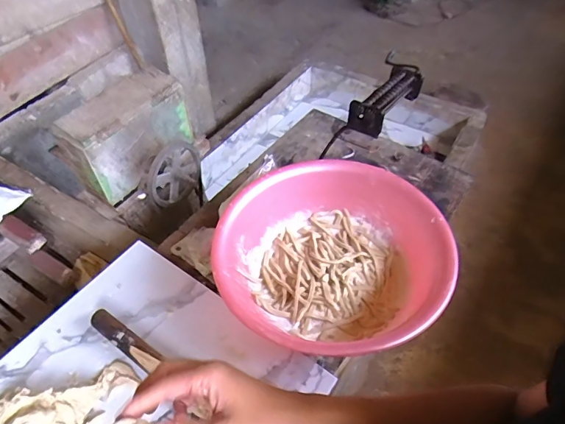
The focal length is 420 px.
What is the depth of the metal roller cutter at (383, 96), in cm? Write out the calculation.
Opposite edges: (413, 64), (360, 133)
Physical span across the view ≈ 16.9 cm
Span in pixels = √((413 − 360)² + (133 − 64)²) = 87 px
Depth = focal length × physical span / span in pixels = 420 × 16.9 / 87 = 81.6 cm
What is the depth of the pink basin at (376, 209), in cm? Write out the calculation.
Opposite edges: (210, 257), (458, 257)
Physical span across the view ≈ 46.1 cm
Span in pixels = 458 − 210 = 248 px
Depth = focal length × physical span / span in pixels = 420 × 46.1 / 248 = 78.1 cm
